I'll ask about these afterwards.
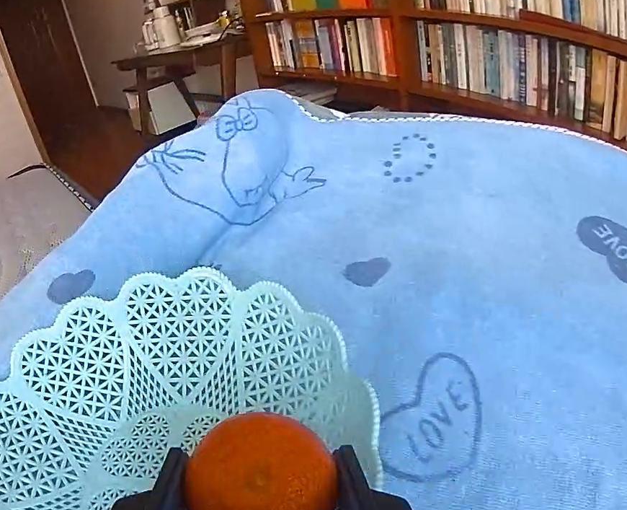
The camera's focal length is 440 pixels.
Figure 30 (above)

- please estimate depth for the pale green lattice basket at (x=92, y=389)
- about 23cm
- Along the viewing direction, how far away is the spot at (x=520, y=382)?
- about 23cm
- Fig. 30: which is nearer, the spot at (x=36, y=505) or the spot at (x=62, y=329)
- the spot at (x=36, y=505)
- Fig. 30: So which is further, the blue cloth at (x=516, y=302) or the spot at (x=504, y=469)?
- the blue cloth at (x=516, y=302)
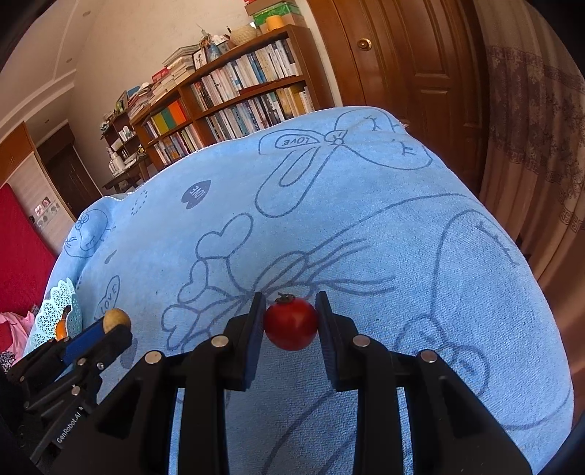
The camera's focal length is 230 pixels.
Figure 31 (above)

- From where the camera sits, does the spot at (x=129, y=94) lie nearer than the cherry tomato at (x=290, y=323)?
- no
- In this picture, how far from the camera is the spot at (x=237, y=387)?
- about 6cm
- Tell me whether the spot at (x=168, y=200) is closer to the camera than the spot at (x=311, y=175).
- no
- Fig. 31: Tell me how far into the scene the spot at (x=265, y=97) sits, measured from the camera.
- about 102cm
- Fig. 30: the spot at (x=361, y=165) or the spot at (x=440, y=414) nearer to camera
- the spot at (x=440, y=414)
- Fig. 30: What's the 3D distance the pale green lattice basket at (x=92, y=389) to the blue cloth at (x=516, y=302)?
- about 27cm
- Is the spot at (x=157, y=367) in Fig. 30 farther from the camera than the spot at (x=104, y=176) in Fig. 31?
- no
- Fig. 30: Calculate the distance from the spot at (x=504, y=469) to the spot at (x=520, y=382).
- about 6cm
